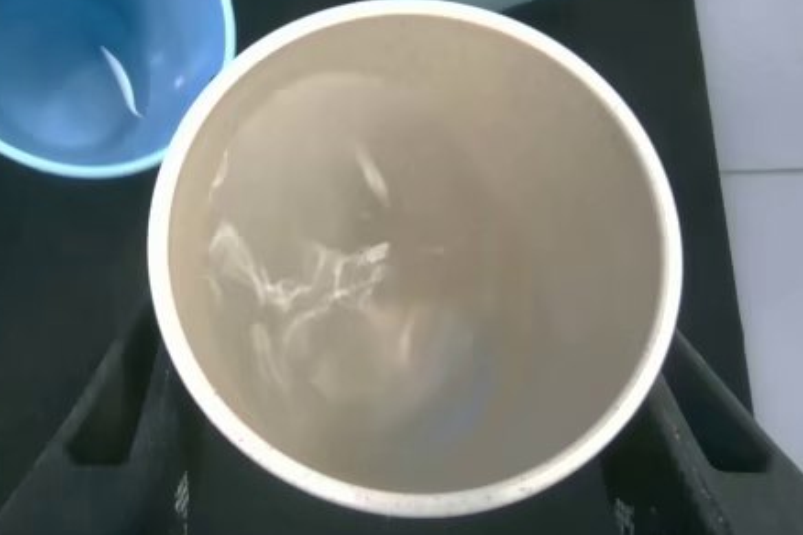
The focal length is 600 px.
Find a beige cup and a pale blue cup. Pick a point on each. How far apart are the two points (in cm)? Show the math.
Beige cup: pixel (415, 244), depth ≈ 12.5 cm
Pale blue cup: pixel (65, 61), depth ≈ 23.1 cm
Gap in the image plane ≈ 15.1 cm
Depth gap = 23.1 − 12.5 = 10.6 cm
Total distance = √(gap in the image plane² + depth gap²) = √(15.1² + 10.6²) = 18.4 cm
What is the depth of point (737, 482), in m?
0.072
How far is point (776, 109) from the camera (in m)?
0.412
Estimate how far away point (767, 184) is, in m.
0.437
